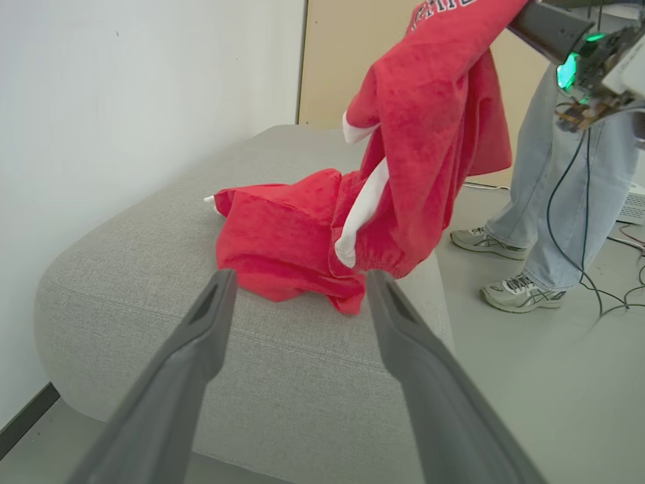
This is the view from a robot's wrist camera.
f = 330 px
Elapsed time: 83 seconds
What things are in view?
Red garment, grey cushioned surface, gripper fingers, another robot arm, person's legs, shoes, cables, wall, floor
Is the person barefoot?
No, the person is wearing shoes.
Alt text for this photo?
A robot arm holds up part of a red garment over a grey cushioned surface while someone stands nearby.
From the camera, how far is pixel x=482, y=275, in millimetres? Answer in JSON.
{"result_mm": 1081}
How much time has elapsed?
83 seconds have elapsed.
